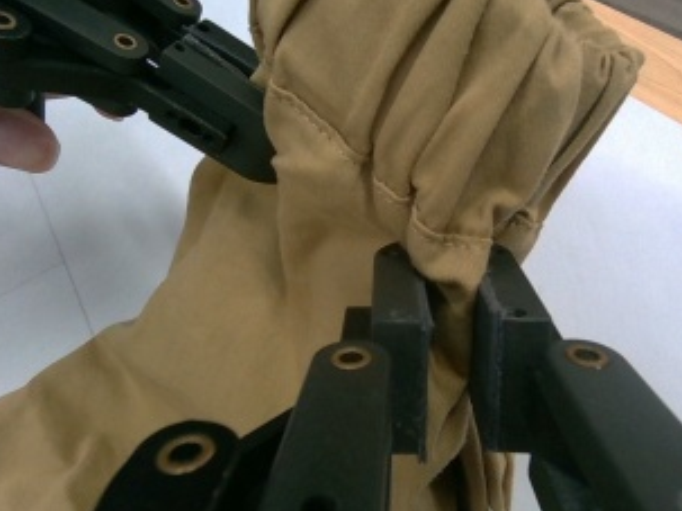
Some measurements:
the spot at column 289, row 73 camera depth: 9.1 cm
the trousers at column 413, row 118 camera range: 8.4 cm
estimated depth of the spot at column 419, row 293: 8.5 cm
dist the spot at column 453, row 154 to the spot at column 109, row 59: 8.2 cm
